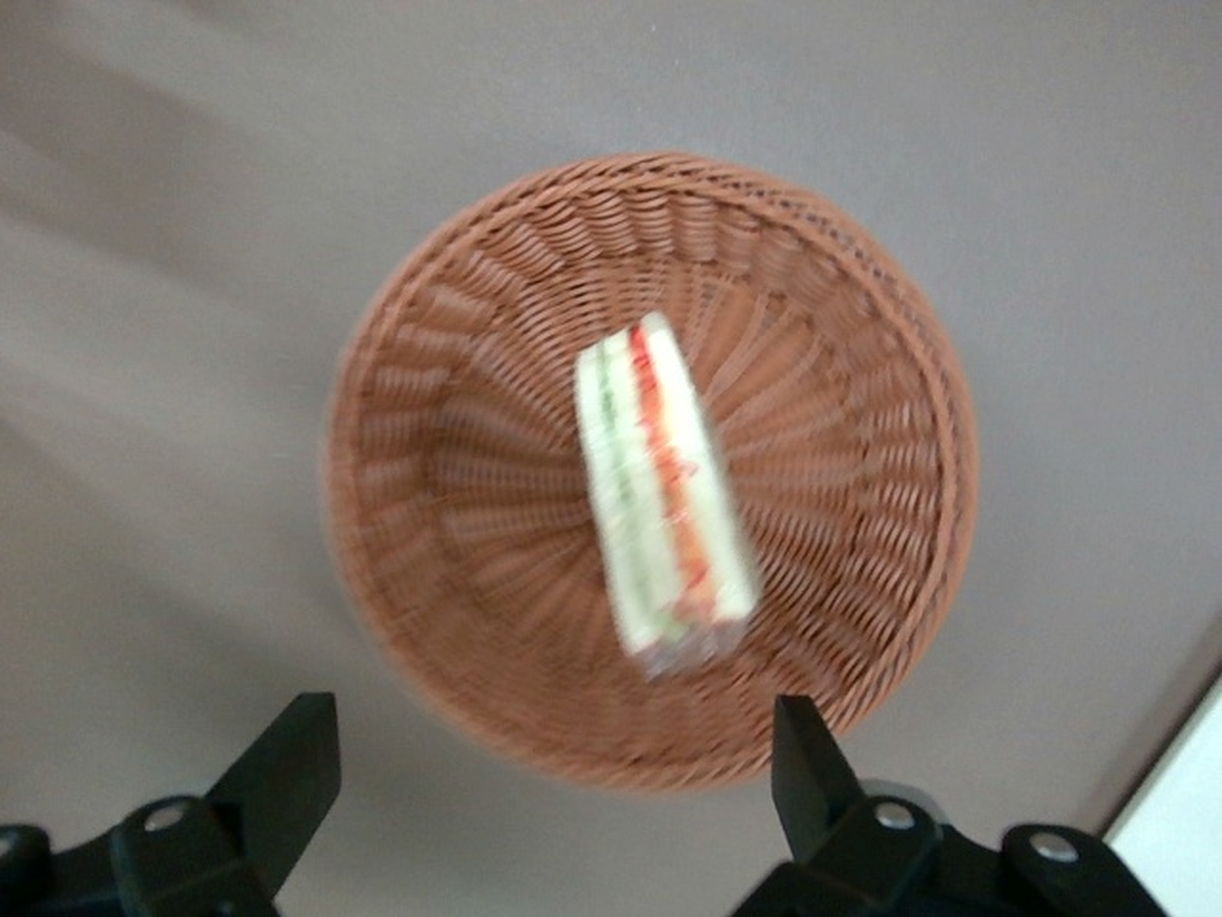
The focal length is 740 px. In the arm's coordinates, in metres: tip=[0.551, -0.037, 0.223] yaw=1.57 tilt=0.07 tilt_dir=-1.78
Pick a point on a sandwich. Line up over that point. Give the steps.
Sandwich: at (659, 497)
Where the gripper would land: (603, 557)
Gap right in the picture ≈ 0.022 m
Gap up in the picture ≈ 0.022 m
Picture right, in the arm's axes = (cos(yaw), sin(yaw)) = (cos(1.57), sin(1.57)) = (0.001, 1.000)
Picture up, in the arm's axes = (-sin(yaw), cos(yaw)) = (-1.000, 0.001)
Move = gap right × picture right + gap up × picture up = 0.022 × (0.001, 1.000) + 0.022 × (-1.000, 0.001) = (-0.022, 0.022) m
New position = tip + move = (0.551, -0.037) + (-0.022, 0.022) = (0.529, -0.015) m
Distance to move = √((-0.022)² + 0.022²) = 0.031 m
Lined up already (within 0.02 m)? 0.031 ≥ 0.02, so no
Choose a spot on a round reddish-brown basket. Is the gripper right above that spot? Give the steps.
Round reddish-brown basket: at (440, 574)
Where the gripper would land: (603, 557)
Gap right in the picture ≈ -0.092 m
Gap up in the picture ≈ -0.035 m
Picture right, in the arm's axes = (cos(yaw), sin(yaw)) = (cos(1.57), sin(1.57)) = (0.001, 1.000)
Picture up, in the arm's axes = (-sin(yaw), cos(yaw)) = (-1.000, 0.001)
Move = gap right × picture right + gap up × picture up = -0.092 × (0.001, 1.000) + (-0.035) × (-1.000, 0.001) = (0.035, -0.092) m
New position = tip + move = (0.551, -0.037) + (0.035, -0.092) = (0.586, -0.129) m
Distance to move = √(0.035² + (-0.092)²) = 0.098 m
Lined up (within 0.02 m)? 0.098 ≥ 0.02, so no
